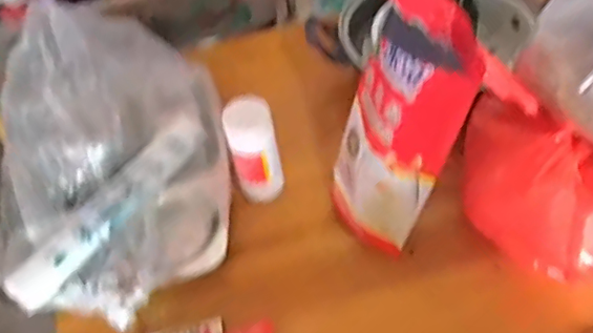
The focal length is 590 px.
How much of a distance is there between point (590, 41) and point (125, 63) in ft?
1.692

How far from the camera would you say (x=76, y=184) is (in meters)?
0.670

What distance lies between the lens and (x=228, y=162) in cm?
68.8

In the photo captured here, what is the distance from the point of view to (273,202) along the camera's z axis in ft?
2.257

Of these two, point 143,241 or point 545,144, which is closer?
point 545,144

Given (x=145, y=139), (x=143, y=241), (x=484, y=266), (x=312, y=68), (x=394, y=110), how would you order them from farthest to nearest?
(x=312, y=68), (x=145, y=139), (x=143, y=241), (x=484, y=266), (x=394, y=110)

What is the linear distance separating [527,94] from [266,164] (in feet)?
0.916

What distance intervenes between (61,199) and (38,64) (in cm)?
14.9

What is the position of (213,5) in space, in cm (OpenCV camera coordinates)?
(-13.2, -25.7, 95.6)

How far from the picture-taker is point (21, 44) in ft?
2.158

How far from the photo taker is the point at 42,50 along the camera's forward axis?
662mm

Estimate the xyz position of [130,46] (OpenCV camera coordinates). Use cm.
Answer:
(-20.3, -14.7, 73.7)

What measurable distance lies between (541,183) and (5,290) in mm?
542

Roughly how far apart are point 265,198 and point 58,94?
0.256 meters

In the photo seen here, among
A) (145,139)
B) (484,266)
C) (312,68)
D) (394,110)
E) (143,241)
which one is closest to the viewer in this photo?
(394,110)

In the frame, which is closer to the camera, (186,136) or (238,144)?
(238,144)

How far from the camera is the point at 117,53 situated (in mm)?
720

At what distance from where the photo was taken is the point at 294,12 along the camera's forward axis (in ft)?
4.008

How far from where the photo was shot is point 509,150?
1.873ft

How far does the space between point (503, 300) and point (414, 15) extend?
0.939ft

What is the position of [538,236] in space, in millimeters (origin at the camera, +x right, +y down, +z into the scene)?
(236, 68, 559)

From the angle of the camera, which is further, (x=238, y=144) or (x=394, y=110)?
(x=238, y=144)

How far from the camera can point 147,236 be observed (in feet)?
2.135
